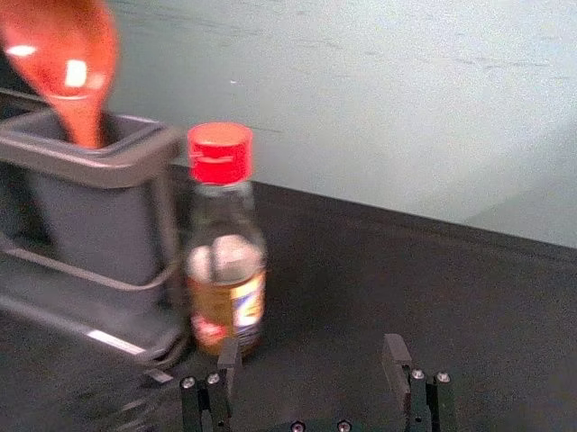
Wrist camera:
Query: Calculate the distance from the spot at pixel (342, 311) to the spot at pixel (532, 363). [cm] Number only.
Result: 15.6
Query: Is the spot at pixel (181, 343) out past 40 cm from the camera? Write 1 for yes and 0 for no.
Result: 0
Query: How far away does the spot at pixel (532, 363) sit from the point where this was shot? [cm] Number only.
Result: 28.3
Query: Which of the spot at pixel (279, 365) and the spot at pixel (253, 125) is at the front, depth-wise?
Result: spot at pixel (279, 365)
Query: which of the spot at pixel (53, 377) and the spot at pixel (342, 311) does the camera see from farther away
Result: spot at pixel (342, 311)
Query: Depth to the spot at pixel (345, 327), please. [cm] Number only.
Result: 29.8
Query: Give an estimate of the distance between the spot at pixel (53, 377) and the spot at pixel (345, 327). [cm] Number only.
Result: 21.8
